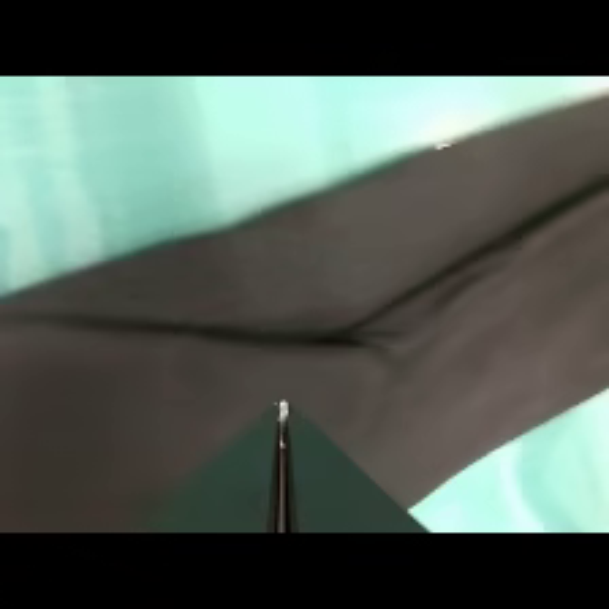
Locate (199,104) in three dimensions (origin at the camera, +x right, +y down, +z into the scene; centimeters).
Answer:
(-2.8, -6.9, 21.5)

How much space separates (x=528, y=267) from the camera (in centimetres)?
27.5

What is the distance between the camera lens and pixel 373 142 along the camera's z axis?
241 millimetres

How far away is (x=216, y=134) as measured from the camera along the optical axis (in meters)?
0.218

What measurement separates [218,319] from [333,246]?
0.050 metres

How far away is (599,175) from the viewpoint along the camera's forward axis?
11.05 inches

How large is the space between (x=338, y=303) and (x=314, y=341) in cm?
1.7

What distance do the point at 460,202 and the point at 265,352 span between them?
99mm

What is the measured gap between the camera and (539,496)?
29.5 cm

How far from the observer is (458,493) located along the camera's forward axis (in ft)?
0.902

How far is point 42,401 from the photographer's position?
205 millimetres

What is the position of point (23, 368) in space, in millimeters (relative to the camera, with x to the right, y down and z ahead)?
(-81, 16, 202)

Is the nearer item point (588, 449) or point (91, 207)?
point (91, 207)

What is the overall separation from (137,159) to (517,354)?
176 millimetres

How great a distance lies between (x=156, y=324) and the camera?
0.711 feet

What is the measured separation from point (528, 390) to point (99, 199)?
0.640 ft

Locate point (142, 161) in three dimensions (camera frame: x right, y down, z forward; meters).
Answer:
(-0.045, -0.049, 0.210)

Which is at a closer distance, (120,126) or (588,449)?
(120,126)

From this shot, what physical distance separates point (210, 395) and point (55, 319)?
58 mm

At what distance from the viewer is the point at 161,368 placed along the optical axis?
0.219m
